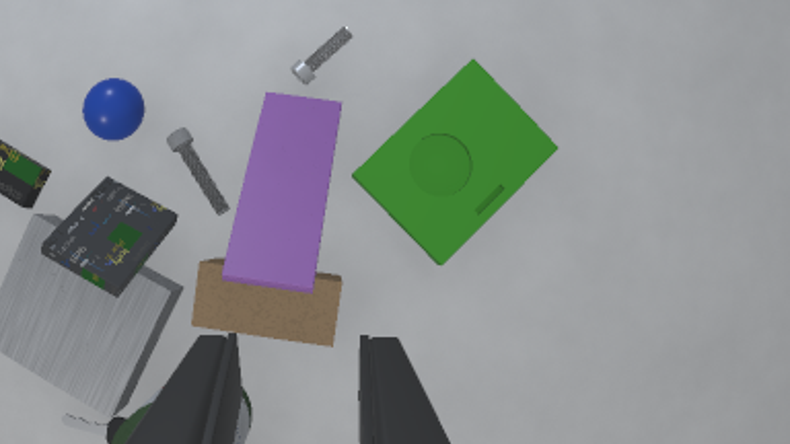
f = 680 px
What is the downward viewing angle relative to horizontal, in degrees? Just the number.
84
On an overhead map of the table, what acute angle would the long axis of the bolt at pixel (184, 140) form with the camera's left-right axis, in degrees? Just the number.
58
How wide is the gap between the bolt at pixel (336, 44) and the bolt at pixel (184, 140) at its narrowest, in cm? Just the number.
7.5
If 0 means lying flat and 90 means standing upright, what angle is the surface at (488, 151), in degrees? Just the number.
0
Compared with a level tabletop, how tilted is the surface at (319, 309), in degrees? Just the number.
0
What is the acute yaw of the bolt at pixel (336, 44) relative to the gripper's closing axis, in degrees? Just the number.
44
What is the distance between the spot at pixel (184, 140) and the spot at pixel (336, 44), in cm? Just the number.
11.3
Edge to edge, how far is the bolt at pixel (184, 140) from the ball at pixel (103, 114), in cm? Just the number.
1.9
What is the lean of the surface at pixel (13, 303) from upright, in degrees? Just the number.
90
